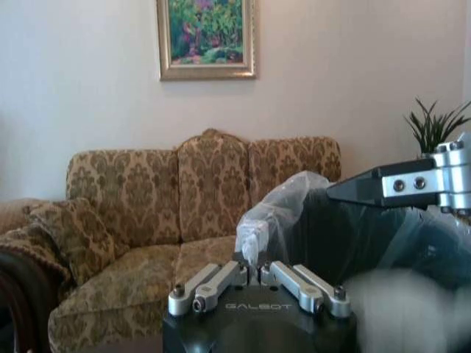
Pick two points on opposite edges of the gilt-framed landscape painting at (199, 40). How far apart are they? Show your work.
Physical span: about 78.5 cm
Edges: (159, 40), (254, 40)
Span in the image = 254 - 159 = 95 px
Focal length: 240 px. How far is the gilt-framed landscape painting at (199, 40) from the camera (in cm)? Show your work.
Distance from the camera = focal length * physical span / span in the image = 240 * 78.5 / 95 = 198.3 cm
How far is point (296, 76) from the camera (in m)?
2.165
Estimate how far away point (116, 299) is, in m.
1.092
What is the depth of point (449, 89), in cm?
243.2
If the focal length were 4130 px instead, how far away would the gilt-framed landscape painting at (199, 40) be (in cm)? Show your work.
Distance from the camera = focal length * physical span / span in the image = 4130 * 78.5 / 95 = 3412.7 cm
